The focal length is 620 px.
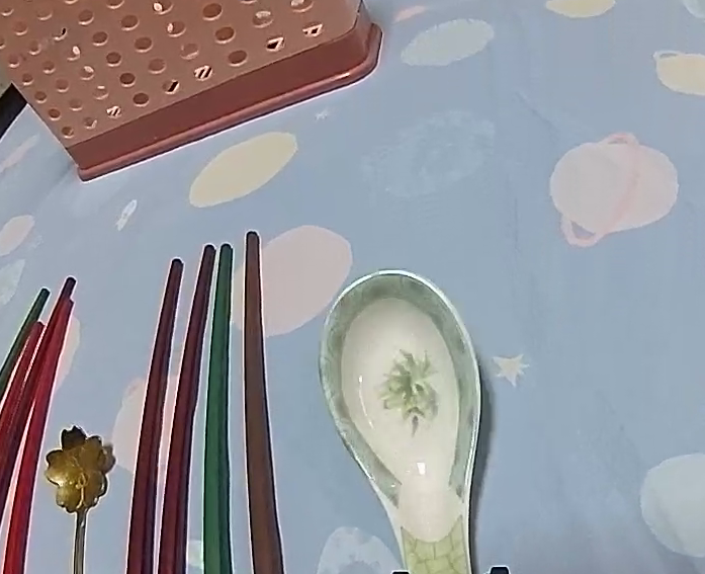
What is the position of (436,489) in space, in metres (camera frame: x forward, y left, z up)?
(0.138, -0.019, -0.046)

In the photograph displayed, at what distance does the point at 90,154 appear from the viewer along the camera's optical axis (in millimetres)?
334

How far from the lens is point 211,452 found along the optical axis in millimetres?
176

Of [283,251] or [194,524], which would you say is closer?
[194,524]

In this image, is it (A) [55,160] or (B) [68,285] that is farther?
(A) [55,160]

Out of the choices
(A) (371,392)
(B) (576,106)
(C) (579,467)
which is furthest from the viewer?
(B) (576,106)

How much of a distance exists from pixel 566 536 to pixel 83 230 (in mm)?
272

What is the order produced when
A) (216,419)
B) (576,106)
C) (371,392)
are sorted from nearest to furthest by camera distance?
(371,392), (216,419), (576,106)

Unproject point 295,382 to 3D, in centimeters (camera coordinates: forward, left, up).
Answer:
(18.0, 1.6, -2.7)

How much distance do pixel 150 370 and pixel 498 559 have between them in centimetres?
13.7

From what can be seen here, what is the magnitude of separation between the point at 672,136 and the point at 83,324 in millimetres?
235

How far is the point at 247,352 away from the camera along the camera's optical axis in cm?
19.6

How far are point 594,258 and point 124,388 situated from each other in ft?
0.523

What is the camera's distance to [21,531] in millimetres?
189

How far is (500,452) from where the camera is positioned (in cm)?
14.2

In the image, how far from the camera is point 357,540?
14.1cm

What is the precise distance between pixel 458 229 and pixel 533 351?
0.054m

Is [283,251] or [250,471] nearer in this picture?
[250,471]

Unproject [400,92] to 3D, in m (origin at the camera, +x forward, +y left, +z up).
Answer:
(0.267, -0.018, 0.086)

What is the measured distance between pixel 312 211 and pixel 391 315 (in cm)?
7.6

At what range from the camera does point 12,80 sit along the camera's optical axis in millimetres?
297

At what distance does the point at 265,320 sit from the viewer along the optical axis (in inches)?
7.95

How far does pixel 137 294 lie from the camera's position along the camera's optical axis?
9.57 inches
